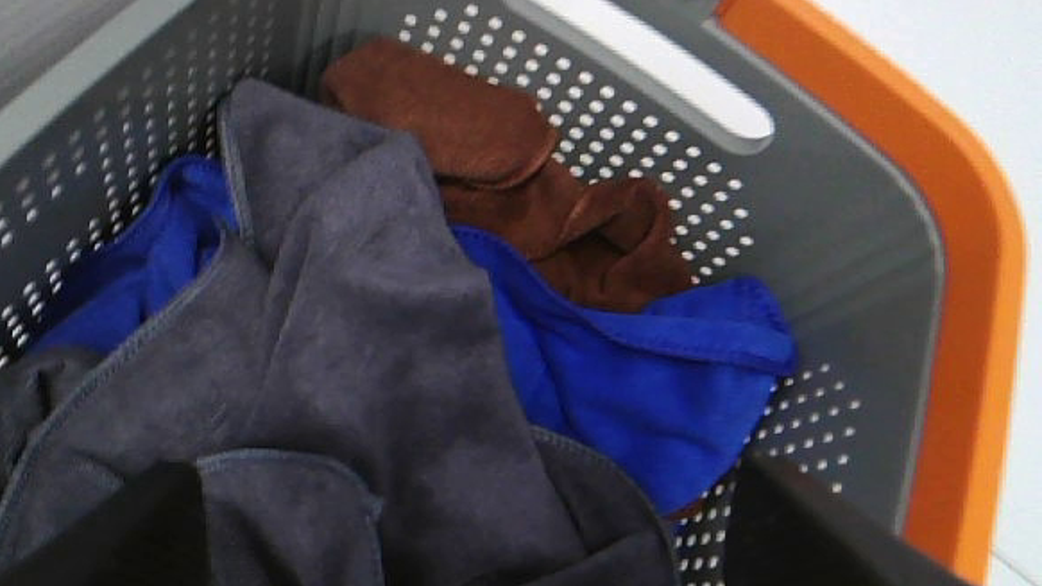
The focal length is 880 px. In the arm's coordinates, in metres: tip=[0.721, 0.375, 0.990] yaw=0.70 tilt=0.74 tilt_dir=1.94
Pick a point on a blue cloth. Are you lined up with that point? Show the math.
Blue cloth: pixel (666, 384)
Going straight down, the gripper lands at: (299, 561)
Gap right in the image ≈ 0.138 m
Gap up in the image ≈ 0.067 m
Image right, in the arm's axes = (cos(yaw), sin(yaw)) = (cos(0.70), sin(0.70)) = (0.765, 0.644)
Image up, in the arm's axes = (-sin(yaw), cos(yaw)) = (-0.644, 0.765)
Move = gap right × image right + gap up × image up = 0.138 × (0.765, 0.644) + 0.067 × (-0.644, 0.765) = (0.062, 0.140) m
Goal = tip + move = (0.721, 0.375) + (0.062, 0.140) = (0.783, 0.515) m
Length of the move = √(0.062² + 0.140²) = 0.153 m
Lined up (within 0.02 m)? 0.153 ≥ 0.02, so no
